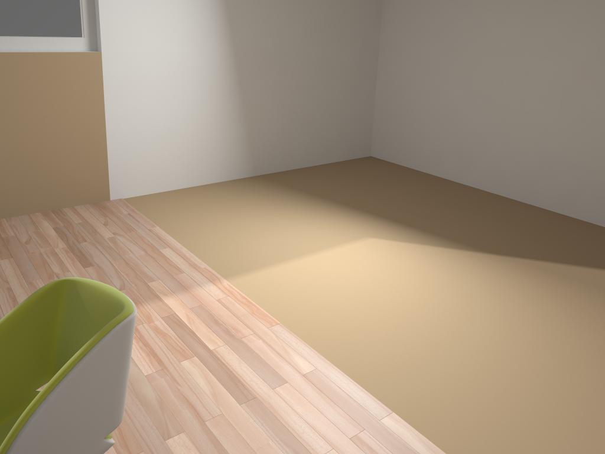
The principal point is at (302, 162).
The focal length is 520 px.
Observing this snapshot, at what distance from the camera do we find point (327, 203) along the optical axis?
4835 mm

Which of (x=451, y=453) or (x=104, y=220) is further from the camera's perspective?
(x=104, y=220)

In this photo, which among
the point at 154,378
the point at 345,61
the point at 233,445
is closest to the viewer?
the point at 233,445

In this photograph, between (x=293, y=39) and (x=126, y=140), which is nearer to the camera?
(x=126, y=140)

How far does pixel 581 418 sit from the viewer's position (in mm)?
2240

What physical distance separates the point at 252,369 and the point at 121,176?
2749 millimetres

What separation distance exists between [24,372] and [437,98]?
4.95 metres

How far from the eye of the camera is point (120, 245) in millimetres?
3762

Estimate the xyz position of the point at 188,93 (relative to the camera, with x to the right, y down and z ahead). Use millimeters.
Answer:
(-1076, -649, 4896)

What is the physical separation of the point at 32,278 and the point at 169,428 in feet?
5.42

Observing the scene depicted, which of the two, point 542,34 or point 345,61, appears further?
point 345,61

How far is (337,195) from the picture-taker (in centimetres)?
505

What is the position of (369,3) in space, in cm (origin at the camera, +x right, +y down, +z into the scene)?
(78, -184, 604)

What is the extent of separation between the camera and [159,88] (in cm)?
471

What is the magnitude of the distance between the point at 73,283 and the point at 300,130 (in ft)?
14.3

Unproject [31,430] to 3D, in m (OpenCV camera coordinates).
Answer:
(-0.64, 0.63, 1.22)

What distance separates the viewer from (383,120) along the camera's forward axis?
21.0 feet

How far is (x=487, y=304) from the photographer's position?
124 inches

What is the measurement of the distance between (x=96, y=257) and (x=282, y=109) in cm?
267

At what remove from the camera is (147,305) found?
2.99m

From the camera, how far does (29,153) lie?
164 inches

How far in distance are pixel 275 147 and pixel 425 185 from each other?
65.2 inches

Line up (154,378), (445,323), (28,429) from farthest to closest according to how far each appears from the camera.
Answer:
(445,323) → (154,378) → (28,429)
